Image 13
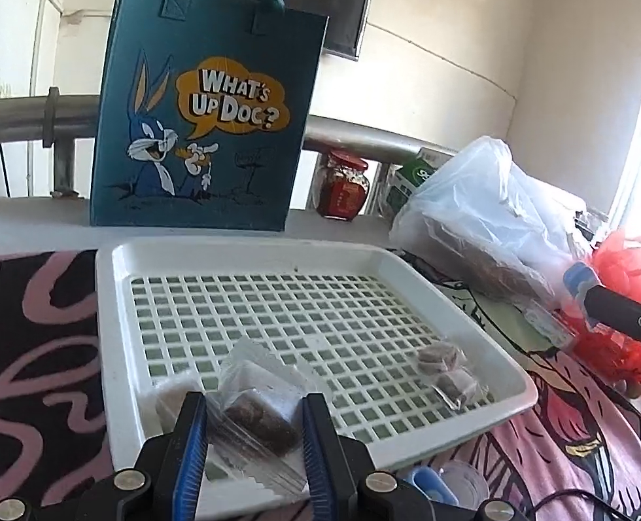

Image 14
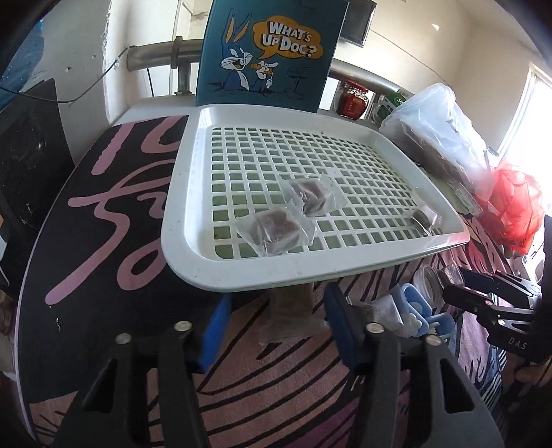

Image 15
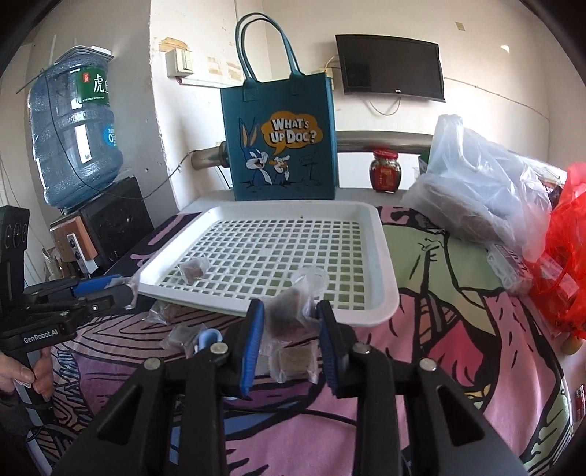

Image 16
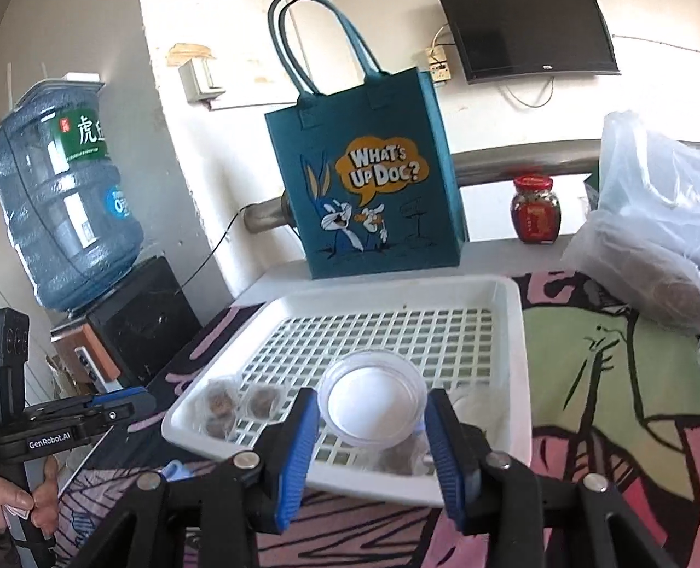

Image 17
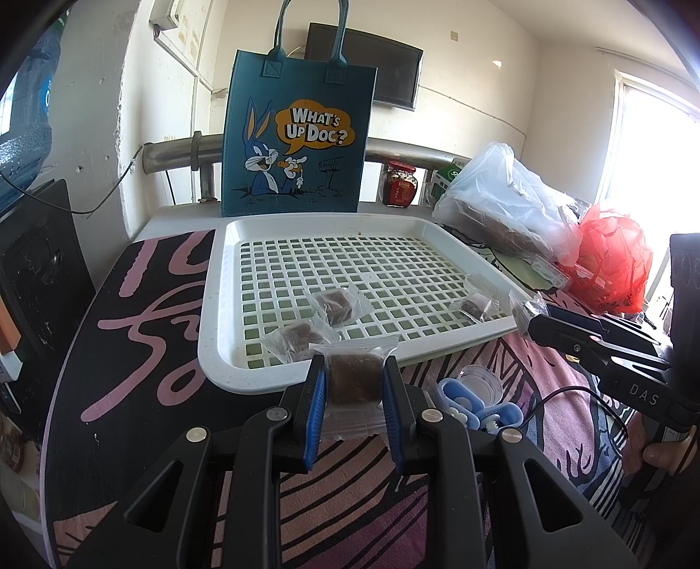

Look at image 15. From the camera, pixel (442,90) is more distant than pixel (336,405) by 84 centimeters.
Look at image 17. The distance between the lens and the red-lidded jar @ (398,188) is 55 centimeters.
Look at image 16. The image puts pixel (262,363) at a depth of 37 centimeters.
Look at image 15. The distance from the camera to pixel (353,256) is 28 centimeters.
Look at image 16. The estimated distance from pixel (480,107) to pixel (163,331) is 150 centimeters.
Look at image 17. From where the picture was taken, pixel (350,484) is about 12 centimeters away.
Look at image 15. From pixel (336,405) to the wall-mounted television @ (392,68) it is 169 centimeters.
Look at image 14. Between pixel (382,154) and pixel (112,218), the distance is 38 centimeters.
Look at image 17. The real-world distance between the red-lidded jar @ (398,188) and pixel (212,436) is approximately 58 centimeters.
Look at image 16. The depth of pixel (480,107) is 131 centimeters.
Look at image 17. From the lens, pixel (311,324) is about 18 centimeters away.
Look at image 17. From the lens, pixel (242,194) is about 41 centimeters away.
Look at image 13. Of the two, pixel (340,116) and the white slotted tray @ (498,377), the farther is pixel (340,116).
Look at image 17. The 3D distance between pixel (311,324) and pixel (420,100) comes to 188 centimeters.
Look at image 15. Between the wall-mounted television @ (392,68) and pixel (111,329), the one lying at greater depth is the wall-mounted television @ (392,68).
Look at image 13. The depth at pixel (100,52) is 119 centimeters.
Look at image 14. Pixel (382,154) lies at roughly 31 centimeters from the camera.
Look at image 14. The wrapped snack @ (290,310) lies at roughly 13 centimeters from the camera.
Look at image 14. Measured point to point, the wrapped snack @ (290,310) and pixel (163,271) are 8 centimeters apart.
